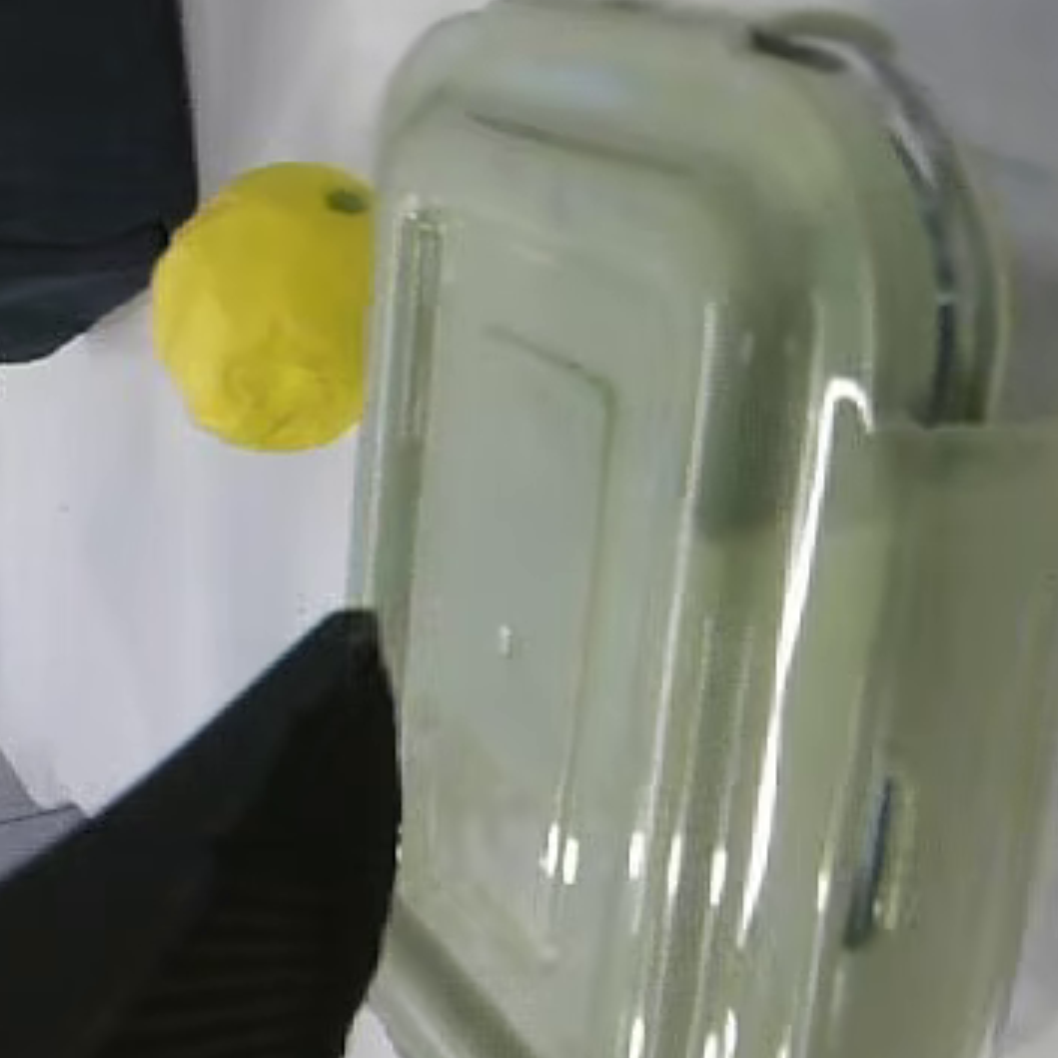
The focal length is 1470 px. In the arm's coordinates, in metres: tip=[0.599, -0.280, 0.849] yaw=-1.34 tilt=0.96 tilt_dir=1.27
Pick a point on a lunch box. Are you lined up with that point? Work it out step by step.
Lunch box: pixel (702, 570)
Going straight down, the gripper lands at: (947, 662)
Gap right in the image ≈ -0.026 m
Gap up in the image ≈ 0.007 m
Image right, in the arm's axes = (cos(yaw), sin(yaw)) = (cos(-1.34), sin(-1.34)) = (0.229, -0.973)
Image up, in the arm's axes = (-sin(yaw), cos(yaw)) = (0.973, 0.229)
Move = gap right * image right + gap up * image up = -0.026 * (0.229, -0.973) + 0.007 * (0.973, 0.229) = (0.001, 0.027) m
Target = tip + move = (0.599, -0.280) + (0.001, 0.027) = (0.600, -0.253) m
Length of the move = sqrt(0.001^2 + 0.027^2) = 0.027 m
Lined up (within 0.02 m)? 0.027 >= 0.02, so no
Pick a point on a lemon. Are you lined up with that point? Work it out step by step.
Lemon: pixel (268, 310)
Going straight down, the gripper lands at: (947, 662)
Gap right in the image ≈ -0.183 m
Gap up in the image ≈ 0.042 m
Image right, in the arm's axes = (cos(yaw), sin(yaw)) = (cos(-1.34), sin(-1.34)) = (0.229, -0.973)
Image up, in the arm's axes = (-sin(yaw), cos(yaw)) = (0.973, 0.229)
Move = gap right * image right + gap up * image up = -0.183 * (0.229, -0.973) + 0.042 * (0.973, 0.229) = (-0.001, 0.188) m
Target = tip + move = (0.599, -0.280) + (-0.001, 0.188) = (0.598, -0.092) m
Length of the move = sqrt((-0.001)^2 + 0.188^2) = 0.188 m
Lined up (within 0.02 m)? 0.188 >= 0.02, so no
